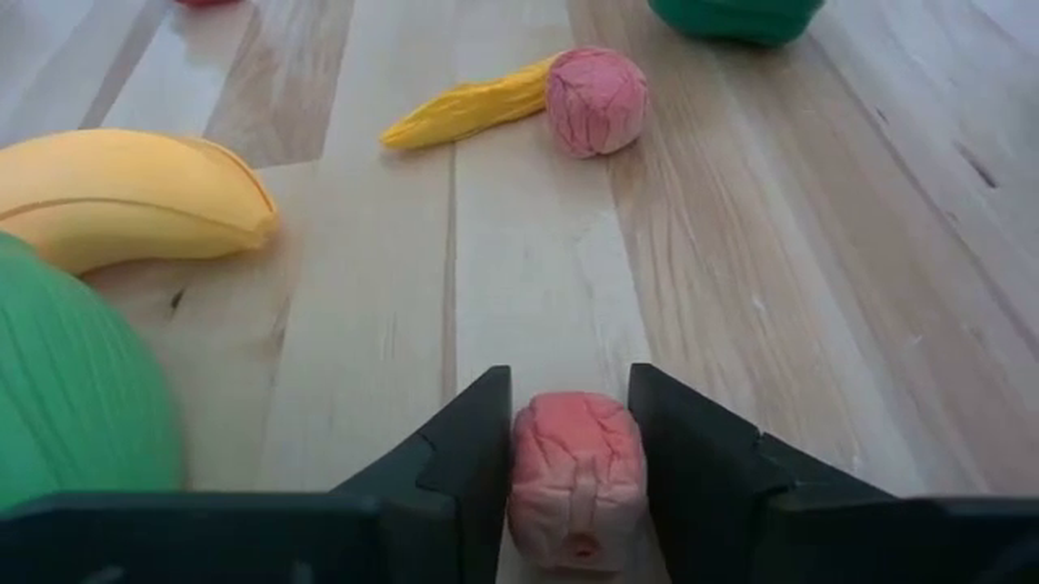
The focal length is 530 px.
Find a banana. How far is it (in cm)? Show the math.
Location: (117, 195)
Edge pixels: (127, 129), (143, 257)
Size in the image = sqrt((143 - 127)^2 + (257 - 129)^2) = 129 px
True size: about 3.3 cm
Distance = focal length * true size / size in the image = 530 * 3.3 / 129 = 13.6 cm
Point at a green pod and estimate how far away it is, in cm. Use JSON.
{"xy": [88, 420], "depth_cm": 9.1}
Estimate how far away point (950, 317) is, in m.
0.116
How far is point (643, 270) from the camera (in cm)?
13.1
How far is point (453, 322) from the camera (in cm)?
12.9
